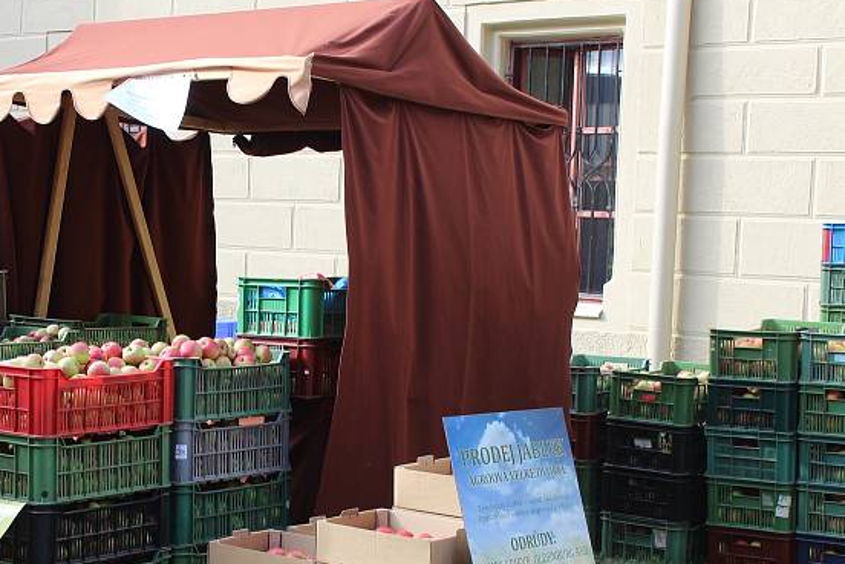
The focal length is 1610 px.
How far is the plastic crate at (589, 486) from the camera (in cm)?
910.2
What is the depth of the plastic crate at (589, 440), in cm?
909.4
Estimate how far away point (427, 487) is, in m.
6.156
